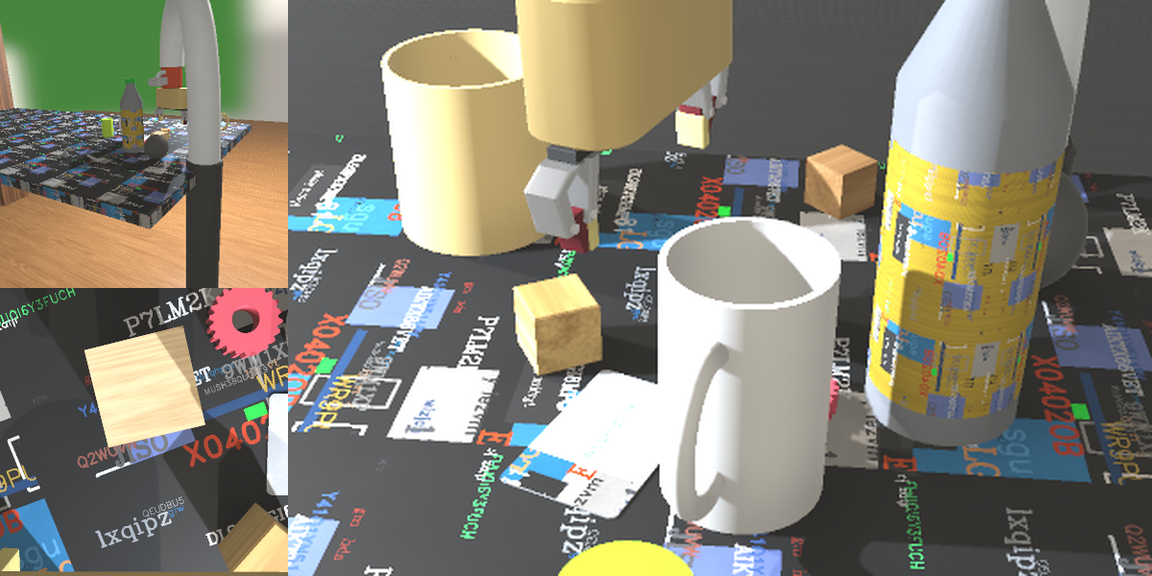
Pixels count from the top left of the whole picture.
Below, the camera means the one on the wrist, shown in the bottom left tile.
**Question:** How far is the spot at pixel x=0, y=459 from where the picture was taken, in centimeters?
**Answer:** roughly 19.1 centimeters

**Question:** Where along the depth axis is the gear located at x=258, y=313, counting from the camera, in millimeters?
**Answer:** roughly 171 millimeters

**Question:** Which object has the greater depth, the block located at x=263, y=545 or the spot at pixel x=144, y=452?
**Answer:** the spot at pixel x=144, y=452

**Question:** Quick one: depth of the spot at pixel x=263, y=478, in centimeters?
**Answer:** roughly 18.9 centimeters

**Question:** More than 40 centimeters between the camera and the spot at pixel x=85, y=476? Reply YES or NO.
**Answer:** NO

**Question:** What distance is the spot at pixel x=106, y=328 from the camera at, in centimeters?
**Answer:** roughly 18.3 centimeters

